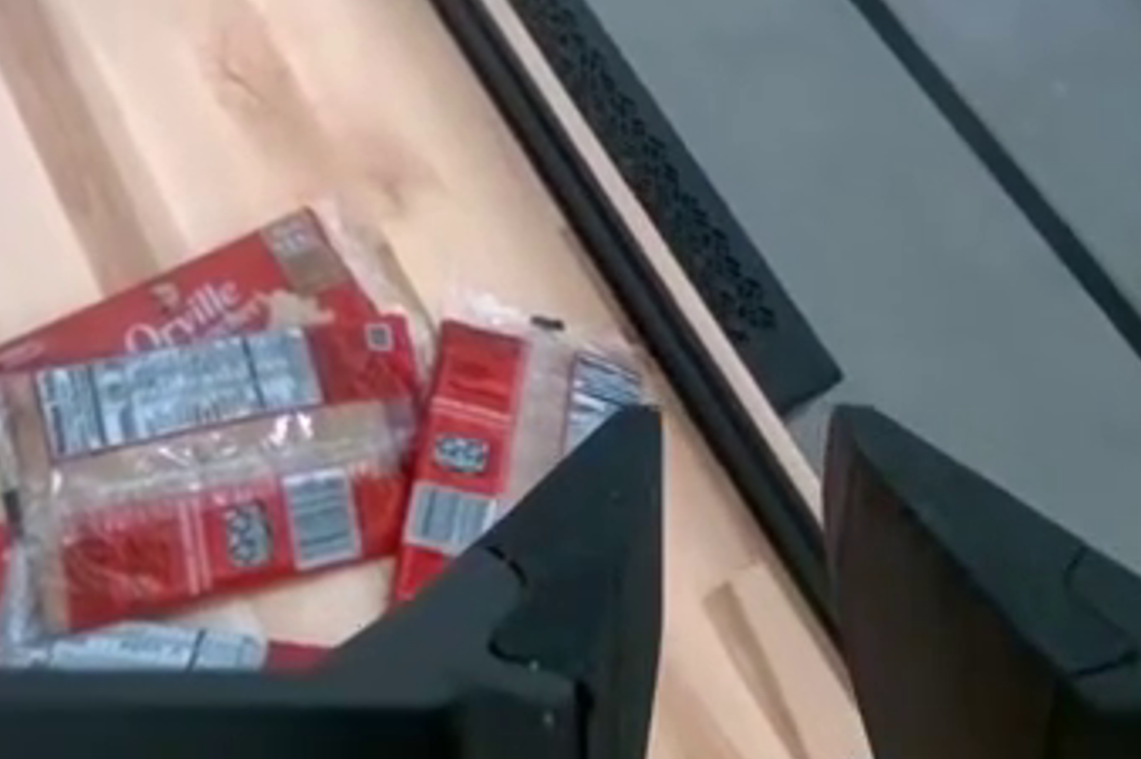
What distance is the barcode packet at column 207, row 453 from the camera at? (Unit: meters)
0.460 meters.
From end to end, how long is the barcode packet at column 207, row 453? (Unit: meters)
0.161 meters.
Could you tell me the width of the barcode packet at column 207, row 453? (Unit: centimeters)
10.7 centimeters.
